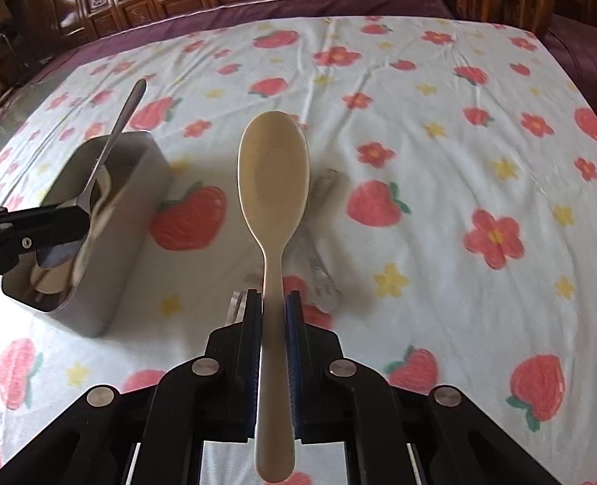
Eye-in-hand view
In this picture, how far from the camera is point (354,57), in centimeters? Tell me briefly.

Somewhere near 42.4 cm.

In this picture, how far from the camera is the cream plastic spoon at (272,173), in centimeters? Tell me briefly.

Somewhere near 14.4 cm.

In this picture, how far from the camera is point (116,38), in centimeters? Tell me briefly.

Somewhere near 111.2 cm.

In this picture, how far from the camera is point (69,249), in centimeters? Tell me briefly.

Somewhere near 15.5 cm.

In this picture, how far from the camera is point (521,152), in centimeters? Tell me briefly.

Somewhere near 28.6 cm.

